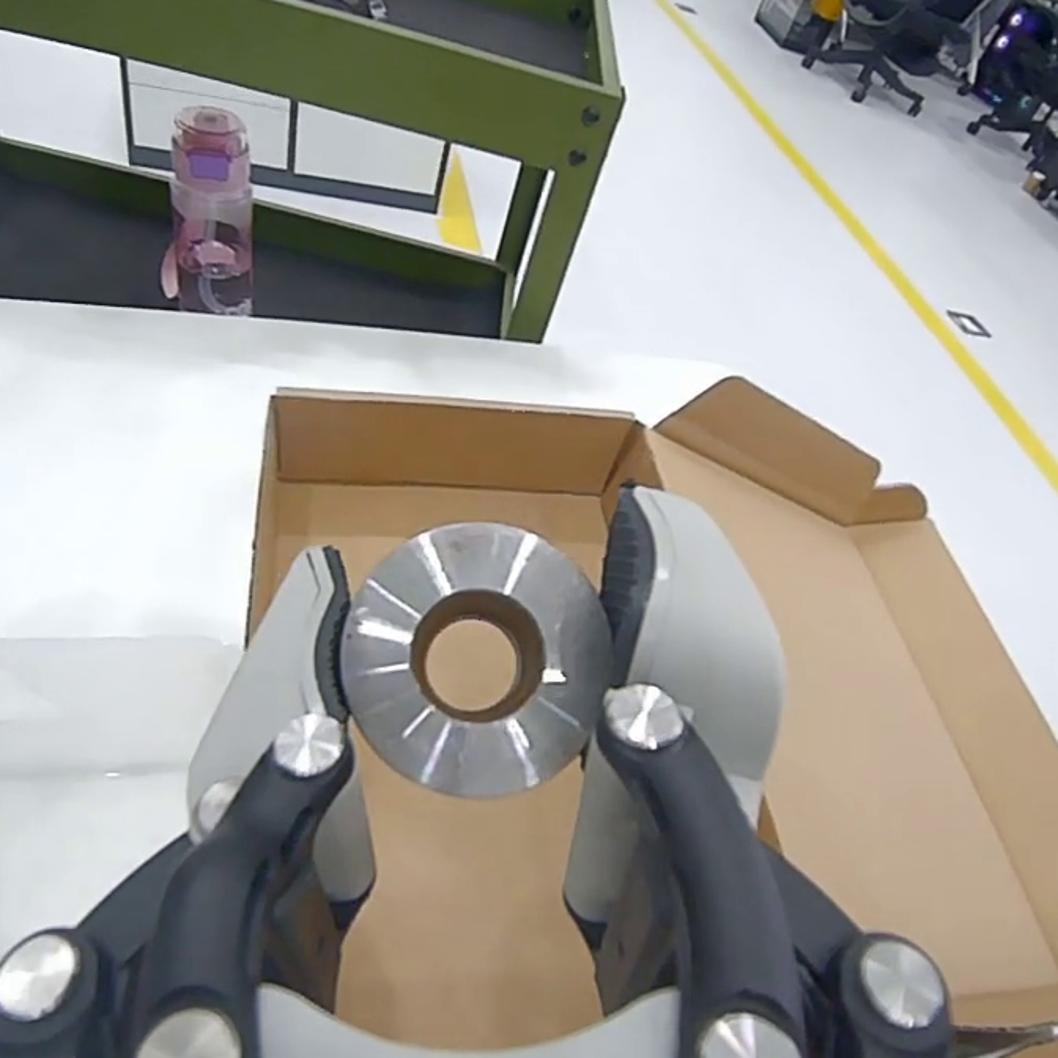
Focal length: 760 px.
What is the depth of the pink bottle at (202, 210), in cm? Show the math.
Physical size ≈ 7.3 cm
Endpoints: (173, 210), (252, 210)
Apparent size = 252 - 173 = 79 px
Depth = focal length * physical size / apparent size = 760 * 7.3 / 79 = 70.2 cm
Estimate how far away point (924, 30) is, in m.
3.427
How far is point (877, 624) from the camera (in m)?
0.480
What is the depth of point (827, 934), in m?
0.077
